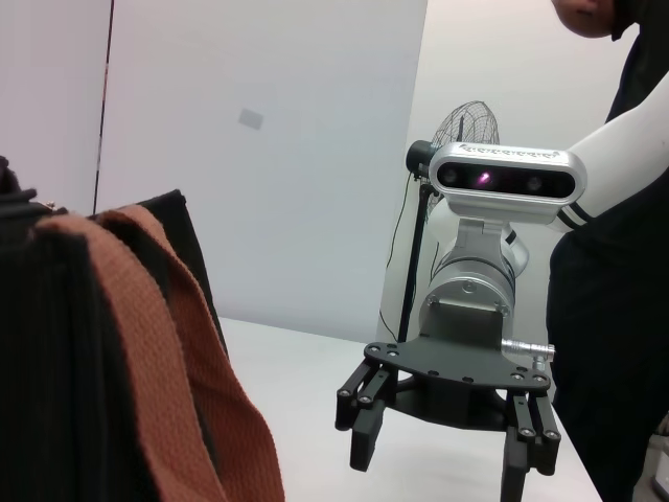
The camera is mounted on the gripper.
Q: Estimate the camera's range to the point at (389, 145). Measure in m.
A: 0.82
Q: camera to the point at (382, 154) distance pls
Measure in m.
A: 0.82
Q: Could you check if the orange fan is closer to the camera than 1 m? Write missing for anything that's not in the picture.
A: missing
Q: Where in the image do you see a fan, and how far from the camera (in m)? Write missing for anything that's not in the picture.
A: (465, 126), 2.68 m
